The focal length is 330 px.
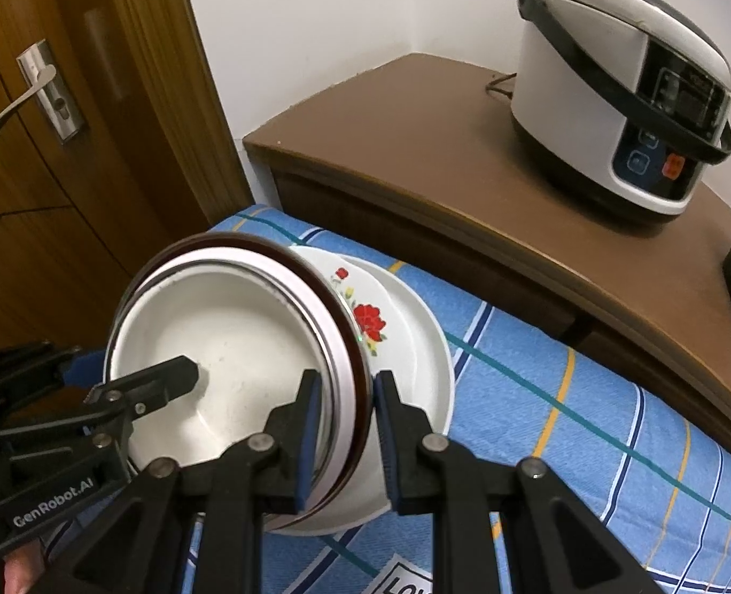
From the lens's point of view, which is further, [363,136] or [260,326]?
[363,136]

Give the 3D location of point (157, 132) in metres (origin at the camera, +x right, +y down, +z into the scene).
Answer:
(-0.187, -0.152, 0.227)

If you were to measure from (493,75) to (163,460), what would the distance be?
597mm

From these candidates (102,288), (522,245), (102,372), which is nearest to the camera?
(102,372)

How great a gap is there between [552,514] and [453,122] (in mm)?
355

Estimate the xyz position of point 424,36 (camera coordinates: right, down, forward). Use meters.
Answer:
(0.116, -0.466, 0.443)

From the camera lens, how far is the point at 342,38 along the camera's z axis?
0.333 meters

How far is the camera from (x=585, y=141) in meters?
0.184

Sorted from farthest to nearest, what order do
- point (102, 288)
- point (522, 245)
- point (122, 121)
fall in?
point (102, 288) → point (122, 121) → point (522, 245)

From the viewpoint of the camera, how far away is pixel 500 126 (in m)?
0.308

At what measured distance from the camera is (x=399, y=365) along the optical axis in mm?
191

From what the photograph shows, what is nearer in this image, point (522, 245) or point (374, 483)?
point (374, 483)

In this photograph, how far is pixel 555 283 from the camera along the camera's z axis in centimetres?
21.4

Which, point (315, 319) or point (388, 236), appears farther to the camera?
point (388, 236)

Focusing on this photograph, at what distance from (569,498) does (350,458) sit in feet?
0.242

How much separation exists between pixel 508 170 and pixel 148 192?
18.75 inches

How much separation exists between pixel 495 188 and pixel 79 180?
50.9 cm

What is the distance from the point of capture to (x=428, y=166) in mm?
263

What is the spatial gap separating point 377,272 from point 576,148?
0.622 ft

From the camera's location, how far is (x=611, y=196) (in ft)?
0.647

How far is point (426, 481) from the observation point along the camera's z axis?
0.070 meters

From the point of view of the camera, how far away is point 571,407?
0.190 m

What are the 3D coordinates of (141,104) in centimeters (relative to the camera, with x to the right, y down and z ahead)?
(-19.8, -17.5, 20.5)
